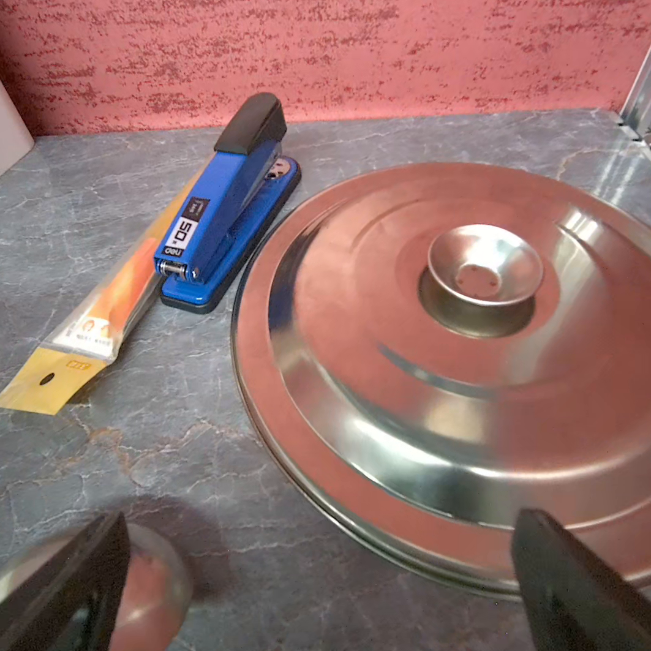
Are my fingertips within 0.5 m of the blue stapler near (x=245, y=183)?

yes

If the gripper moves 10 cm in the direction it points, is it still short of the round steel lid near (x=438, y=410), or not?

no

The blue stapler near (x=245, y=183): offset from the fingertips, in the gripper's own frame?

0.046 m to the left, 0.034 m up, 0.204 m forward

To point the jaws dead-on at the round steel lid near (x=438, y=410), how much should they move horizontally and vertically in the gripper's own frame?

0.053 m to the right, 0.032 m down

